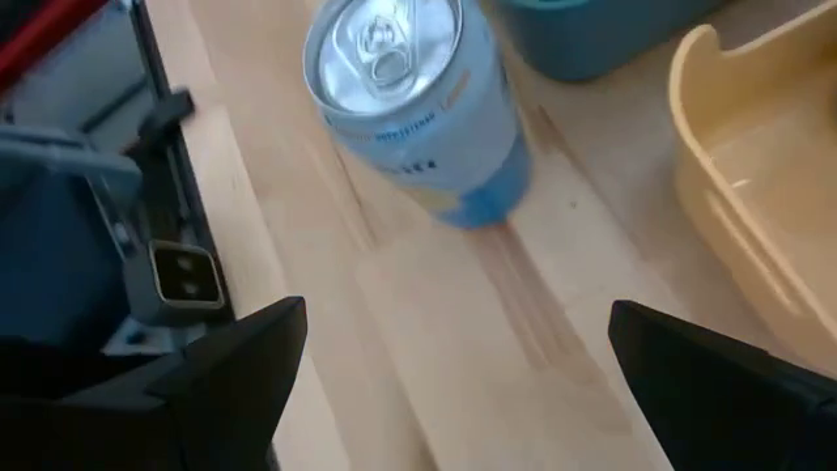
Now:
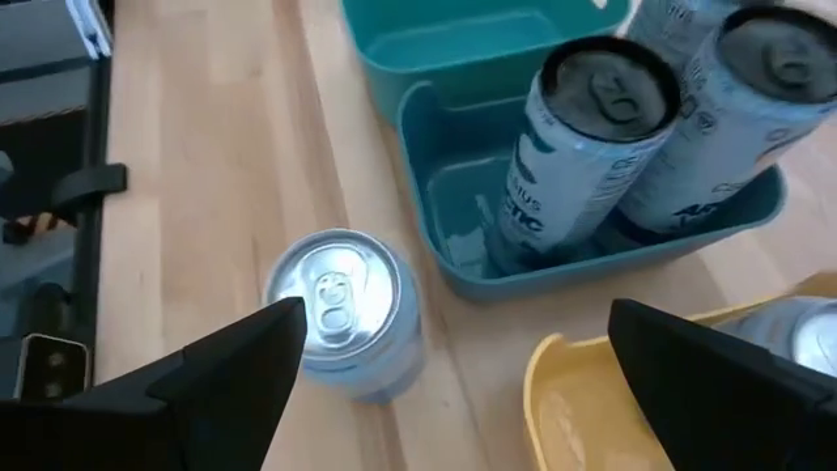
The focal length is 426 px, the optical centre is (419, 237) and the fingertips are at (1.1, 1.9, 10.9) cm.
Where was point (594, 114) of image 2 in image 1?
out of view
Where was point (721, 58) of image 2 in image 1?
out of view
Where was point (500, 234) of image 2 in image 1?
out of view
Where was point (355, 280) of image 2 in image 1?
[401, 16]
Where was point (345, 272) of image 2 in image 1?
[387, 13]
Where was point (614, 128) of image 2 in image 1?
out of view
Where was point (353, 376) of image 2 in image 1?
[433, 136]
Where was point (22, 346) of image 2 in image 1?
[151, 258]
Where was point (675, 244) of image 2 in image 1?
out of view
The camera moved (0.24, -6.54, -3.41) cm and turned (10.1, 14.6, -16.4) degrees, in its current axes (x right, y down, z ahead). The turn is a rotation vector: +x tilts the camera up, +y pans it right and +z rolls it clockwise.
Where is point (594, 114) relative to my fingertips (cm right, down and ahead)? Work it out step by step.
Match in image 1: out of view, so can't triangulate
Estimated depth ≈ 15.9 cm
Right of the camera = (x − centre x) × depth / focal length = (594 − 419) × 15.9 / 426 = 6.5 cm
Down from the camera = (y − centre y) × depth / focal length = (114 − 237) × 15.9 / 426 = -4.6 cm
Offset = (right, down, depth) − fingertips = (6.5, -4.6, 15.9) − (1.1, 1.9, 10.9) = (5.4, -6.5, 5.0) cm
Between the fingers? no
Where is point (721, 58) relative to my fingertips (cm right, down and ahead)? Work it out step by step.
Match in image 1: out of view, so can't triangulate
Estimated depth ≈ 17.0 cm
Right of the camera ≈ 12.3 cm
Down from the camera ≈ -7.3 cm
Offset = (right, down, depth) − fingertips = (12.3, -7.3, 17.0) − (1.1, 1.9, 10.9) = (11.2, -9.2, 6.1) cm
Between the fingers? no
